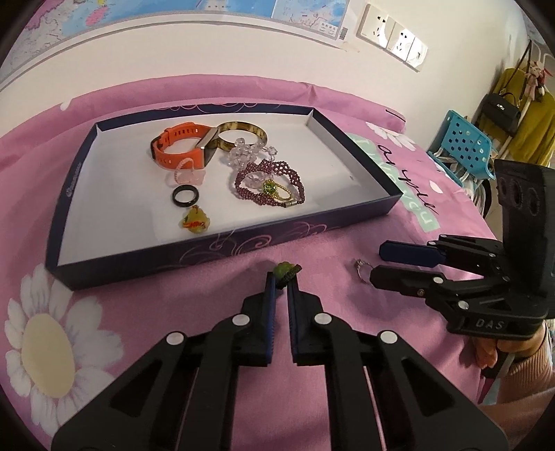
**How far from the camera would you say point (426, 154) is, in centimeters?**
40.3 cm

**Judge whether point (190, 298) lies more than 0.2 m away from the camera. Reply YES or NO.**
NO

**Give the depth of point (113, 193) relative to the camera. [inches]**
5.4 in

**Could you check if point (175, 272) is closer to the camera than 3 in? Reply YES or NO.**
NO

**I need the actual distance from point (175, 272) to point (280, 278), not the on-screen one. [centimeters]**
6.5 cm

